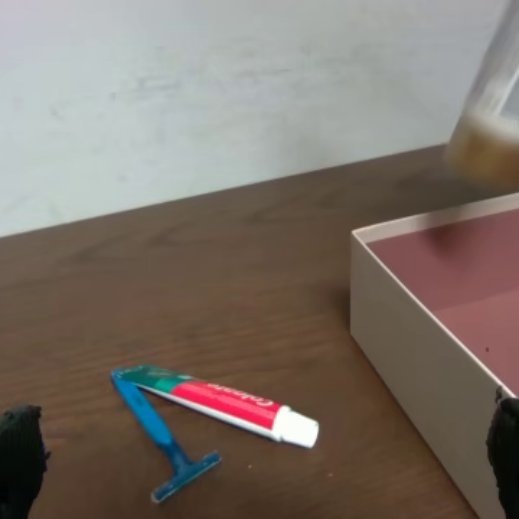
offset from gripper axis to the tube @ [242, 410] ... 0.3 inches to the left and 5.5 inches down.
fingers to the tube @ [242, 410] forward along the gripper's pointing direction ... 5.9 inches.
